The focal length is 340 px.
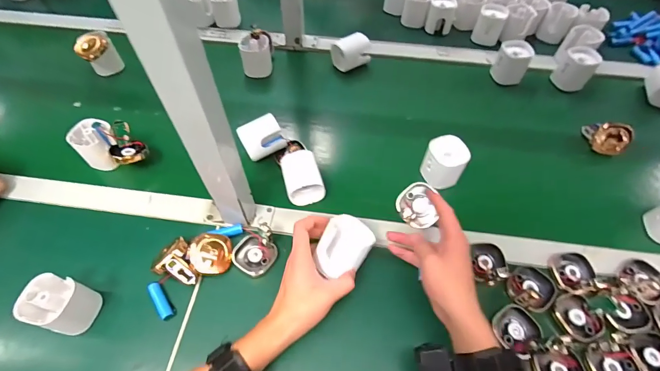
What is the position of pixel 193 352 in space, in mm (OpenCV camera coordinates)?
(-169, 207, 426)

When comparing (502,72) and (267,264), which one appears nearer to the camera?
(267,264)

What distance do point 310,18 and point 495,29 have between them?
17.49 inches

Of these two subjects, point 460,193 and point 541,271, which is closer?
point 541,271

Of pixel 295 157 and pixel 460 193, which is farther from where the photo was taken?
pixel 460 193

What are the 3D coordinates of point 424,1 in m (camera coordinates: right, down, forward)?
(0.206, -0.401, 0.752)

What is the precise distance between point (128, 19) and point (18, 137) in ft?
1.871

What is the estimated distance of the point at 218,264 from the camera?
462mm

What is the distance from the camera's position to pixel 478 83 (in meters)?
0.718

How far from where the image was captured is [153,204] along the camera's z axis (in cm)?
52.9

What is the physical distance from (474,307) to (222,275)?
0.314m

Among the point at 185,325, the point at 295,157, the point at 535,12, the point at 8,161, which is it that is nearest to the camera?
the point at 185,325

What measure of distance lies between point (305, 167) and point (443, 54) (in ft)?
1.480

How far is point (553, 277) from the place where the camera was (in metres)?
0.458

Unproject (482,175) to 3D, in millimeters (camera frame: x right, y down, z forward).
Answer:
(357, -25, 810)

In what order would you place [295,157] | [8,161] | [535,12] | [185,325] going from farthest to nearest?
[535,12], [8,161], [295,157], [185,325]

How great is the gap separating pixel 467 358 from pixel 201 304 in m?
0.323

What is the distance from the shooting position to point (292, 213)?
524 millimetres

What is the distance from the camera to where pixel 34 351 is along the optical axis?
43.4cm

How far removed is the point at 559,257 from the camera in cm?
48.1

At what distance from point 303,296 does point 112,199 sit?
1.167ft

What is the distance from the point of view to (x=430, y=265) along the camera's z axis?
0.390 m

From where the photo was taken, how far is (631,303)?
44.5 cm
